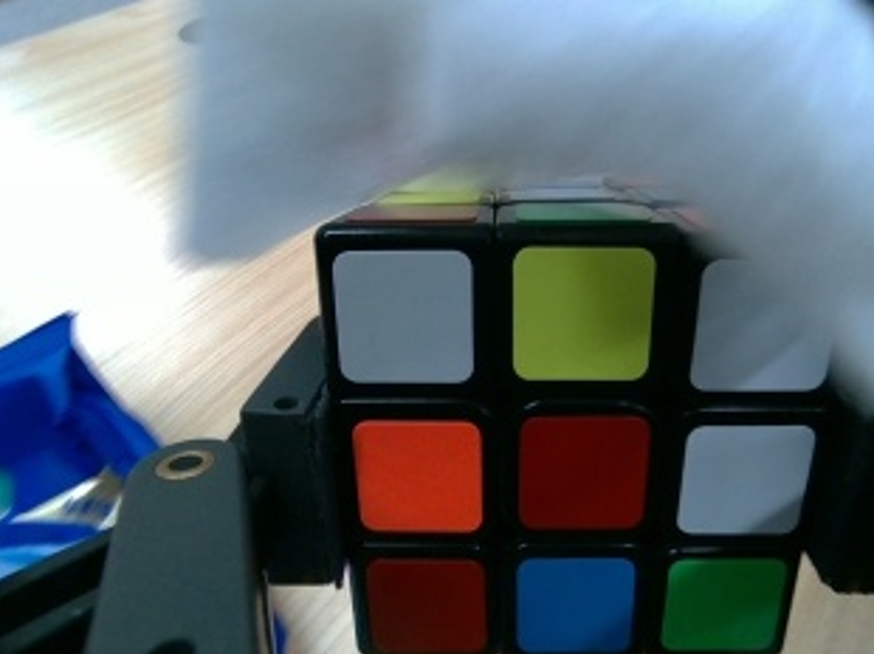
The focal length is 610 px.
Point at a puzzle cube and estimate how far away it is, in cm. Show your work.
Position in the image: (576, 446)
Opposite edges: (330, 428), (848, 413)
Apparent size = √((848 - 330)² + (428 - 413)²) = 518 px
Real size ≈ 6.4 cm
Depth = focal length × real size / apparent size = 610 × 6.4 / 518 = 7.5 cm
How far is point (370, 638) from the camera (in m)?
0.084
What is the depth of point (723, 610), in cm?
8.0
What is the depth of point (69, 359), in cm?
16.3
